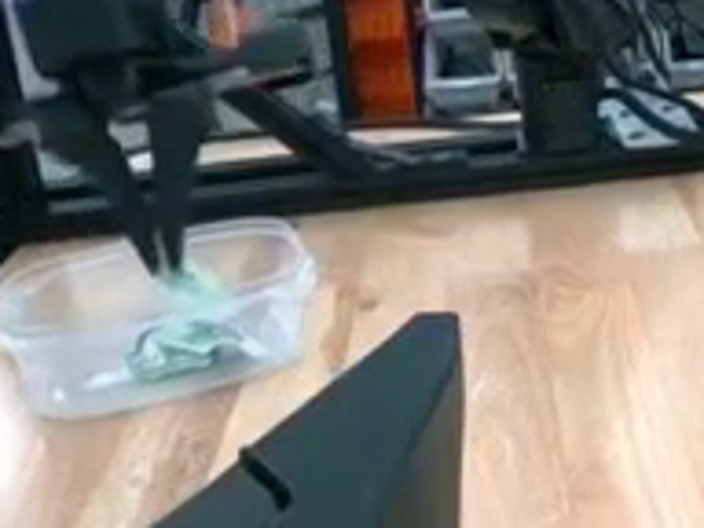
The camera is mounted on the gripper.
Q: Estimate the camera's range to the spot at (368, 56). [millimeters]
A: The camera is 2601 mm from the spot at (368, 56).
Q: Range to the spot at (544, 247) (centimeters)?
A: It's about 64.3 cm away.
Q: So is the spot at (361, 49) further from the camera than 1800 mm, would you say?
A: Yes
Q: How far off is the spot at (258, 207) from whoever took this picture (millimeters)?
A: Its depth is about 755 mm.
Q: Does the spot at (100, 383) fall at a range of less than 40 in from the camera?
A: Yes
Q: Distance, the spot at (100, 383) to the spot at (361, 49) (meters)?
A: They're about 2.116 m apart.
